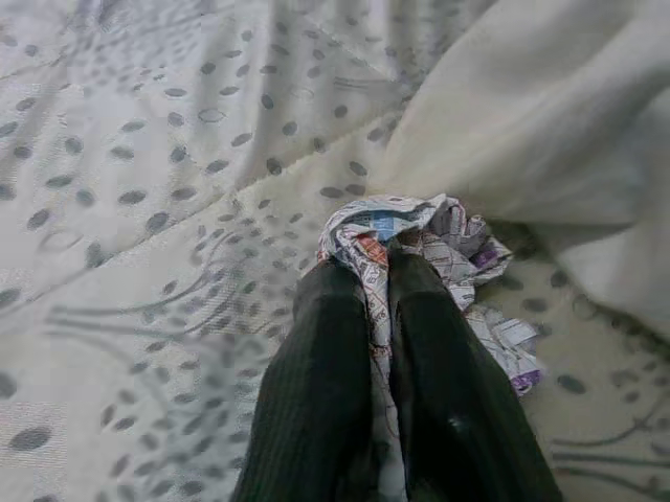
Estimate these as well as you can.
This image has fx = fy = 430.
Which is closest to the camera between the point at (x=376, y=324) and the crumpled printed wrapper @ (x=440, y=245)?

the point at (x=376, y=324)

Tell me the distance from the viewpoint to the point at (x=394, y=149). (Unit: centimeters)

roughly 12.7 centimeters

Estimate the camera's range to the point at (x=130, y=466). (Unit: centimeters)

roughly 9.4 centimeters

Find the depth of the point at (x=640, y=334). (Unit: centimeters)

roughly 12.4 centimeters

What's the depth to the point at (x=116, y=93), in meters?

roughly 0.165 meters

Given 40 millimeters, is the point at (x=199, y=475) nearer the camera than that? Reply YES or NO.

NO

